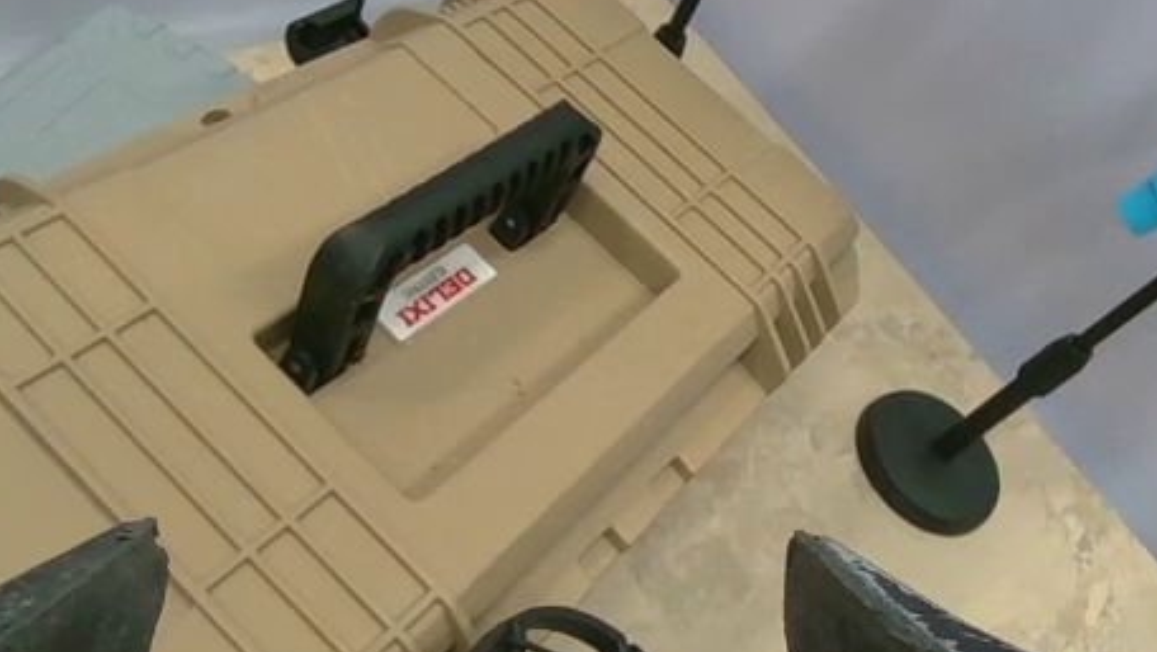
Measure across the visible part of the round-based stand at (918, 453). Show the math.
Actual span ≈ 10.8 cm
Opposite edges: (870, 405), (983, 518)
Apparent span = √((983 - 870)² + (518 - 405)²) = 160 px
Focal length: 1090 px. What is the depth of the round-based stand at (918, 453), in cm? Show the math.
Distance from the camera = focal length · actual span / apparent span = 1090 · 10.8 / 160 = 73.6 cm
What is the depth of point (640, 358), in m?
0.426
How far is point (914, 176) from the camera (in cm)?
89.4
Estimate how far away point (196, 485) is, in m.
0.331
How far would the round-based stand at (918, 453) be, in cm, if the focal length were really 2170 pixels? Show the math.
Distance from the camera = focal length · actual span / apparent span = 2170 · 10.8 / 160 = 146.5 cm
